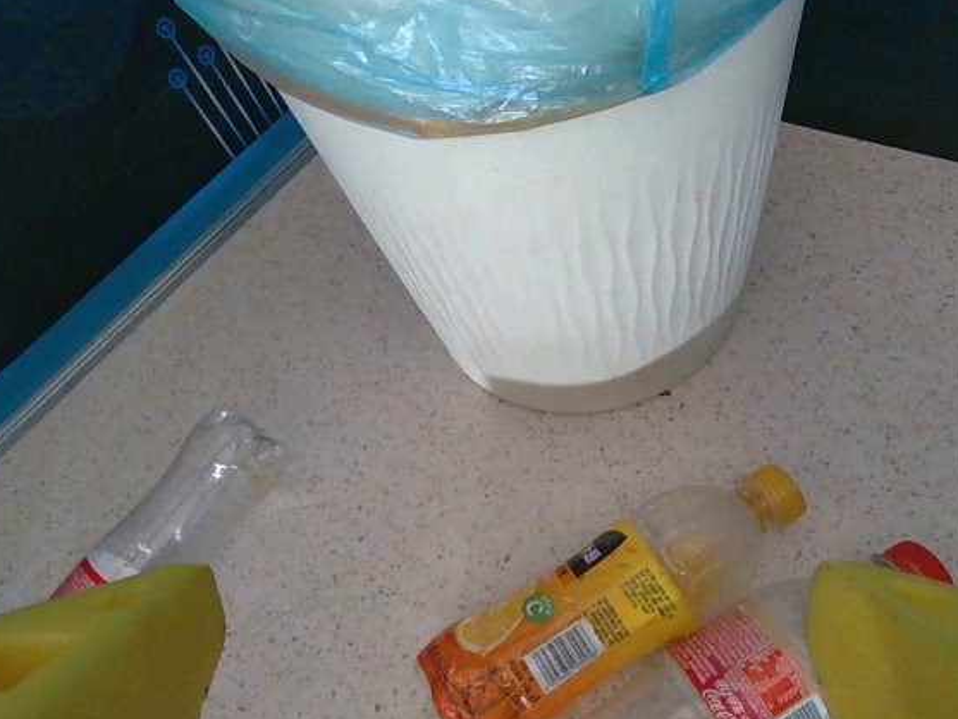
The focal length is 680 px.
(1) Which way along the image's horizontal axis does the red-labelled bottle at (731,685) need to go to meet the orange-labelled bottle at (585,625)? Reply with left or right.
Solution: left
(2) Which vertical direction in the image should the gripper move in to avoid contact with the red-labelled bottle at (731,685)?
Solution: up
